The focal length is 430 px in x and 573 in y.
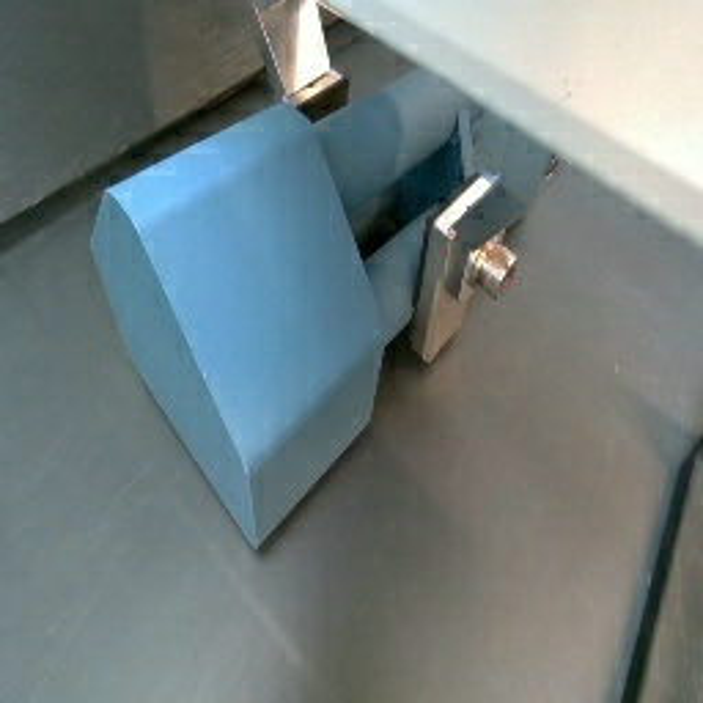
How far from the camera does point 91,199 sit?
0.550 ft

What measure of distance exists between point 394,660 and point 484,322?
0.087 m

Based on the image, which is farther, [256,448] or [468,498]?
[468,498]

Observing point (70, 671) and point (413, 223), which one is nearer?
point (70, 671)

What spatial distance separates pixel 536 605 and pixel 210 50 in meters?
0.201

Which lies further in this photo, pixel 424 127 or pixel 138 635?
pixel 424 127

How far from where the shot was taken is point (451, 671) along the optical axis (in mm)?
99

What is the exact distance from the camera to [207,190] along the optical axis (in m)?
0.096

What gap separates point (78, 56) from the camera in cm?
15.9

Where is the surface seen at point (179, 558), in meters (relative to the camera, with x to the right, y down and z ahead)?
(-0.041, 0.039, 0.107)

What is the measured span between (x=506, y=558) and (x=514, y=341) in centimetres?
5.7

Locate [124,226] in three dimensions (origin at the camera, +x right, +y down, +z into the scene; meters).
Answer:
(-0.048, -0.021, 0.094)

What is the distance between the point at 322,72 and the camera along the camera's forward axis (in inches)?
6.05

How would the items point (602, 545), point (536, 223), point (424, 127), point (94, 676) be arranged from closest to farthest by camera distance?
point (94, 676), point (602, 545), point (424, 127), point (536, 223)

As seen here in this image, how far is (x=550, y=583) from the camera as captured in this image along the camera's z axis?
10.9cm

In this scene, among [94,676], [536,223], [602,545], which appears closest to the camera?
[94,676]

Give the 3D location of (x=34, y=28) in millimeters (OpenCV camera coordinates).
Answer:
(-109, -87, 151)

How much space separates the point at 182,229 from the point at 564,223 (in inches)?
6.02

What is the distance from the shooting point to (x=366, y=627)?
103 mm

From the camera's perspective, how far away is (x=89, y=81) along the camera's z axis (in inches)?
6.36

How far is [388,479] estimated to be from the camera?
12.0 cm

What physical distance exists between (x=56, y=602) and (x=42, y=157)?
0.117 m

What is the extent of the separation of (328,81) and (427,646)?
5.41 inches
